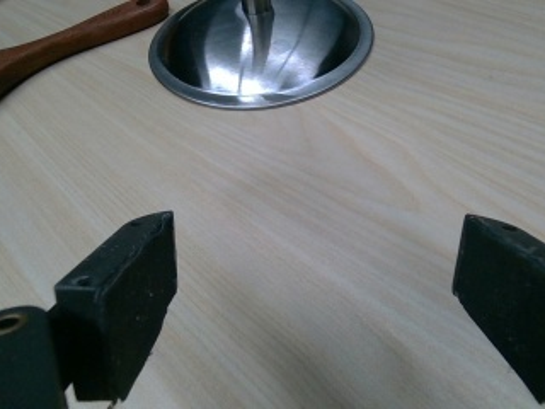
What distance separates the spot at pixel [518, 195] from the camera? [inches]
6.3 inches
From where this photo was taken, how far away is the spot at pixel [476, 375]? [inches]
4.7 inches
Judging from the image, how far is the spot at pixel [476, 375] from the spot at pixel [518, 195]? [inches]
3.3 inches
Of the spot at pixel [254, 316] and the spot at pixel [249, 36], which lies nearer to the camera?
the spot at pixel [254, 316]
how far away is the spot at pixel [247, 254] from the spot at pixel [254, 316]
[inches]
1.0 inches
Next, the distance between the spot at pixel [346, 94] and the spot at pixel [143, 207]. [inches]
4.9 inches
